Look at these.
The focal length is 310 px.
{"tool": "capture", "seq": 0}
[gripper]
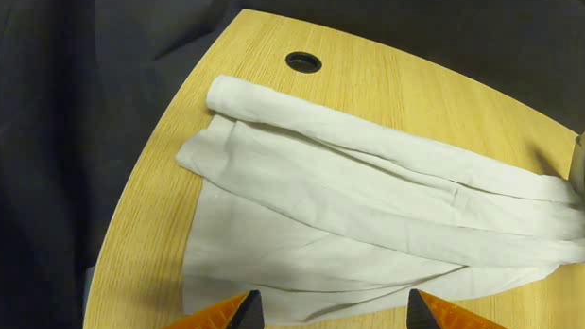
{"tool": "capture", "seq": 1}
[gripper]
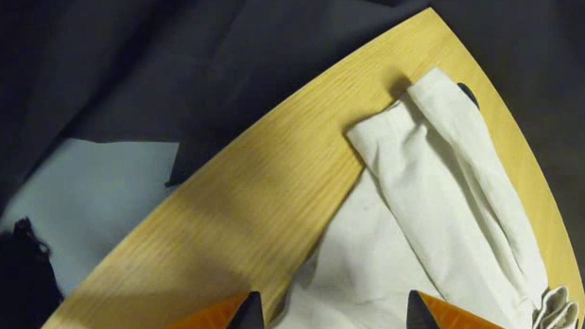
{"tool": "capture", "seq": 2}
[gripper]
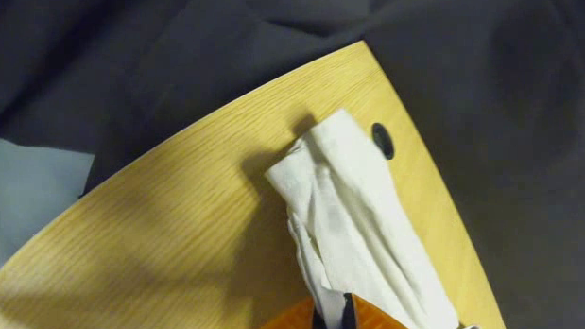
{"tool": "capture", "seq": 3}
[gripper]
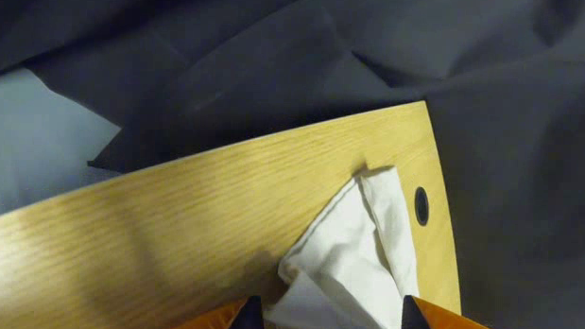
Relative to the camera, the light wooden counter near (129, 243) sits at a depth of 12.3 centimetres.
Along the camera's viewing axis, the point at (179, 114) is 53.3 centimetres out.
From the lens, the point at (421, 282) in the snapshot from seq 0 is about 27.0 centimetres away.
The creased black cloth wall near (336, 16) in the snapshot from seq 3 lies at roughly 34.4 centimetres from the camera.
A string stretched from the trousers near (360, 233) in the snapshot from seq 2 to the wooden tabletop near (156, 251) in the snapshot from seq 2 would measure 17.6 centimetres.
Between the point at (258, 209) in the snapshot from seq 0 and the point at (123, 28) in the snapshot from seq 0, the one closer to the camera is the point at (258, 209) in the snapshot from seq 0.
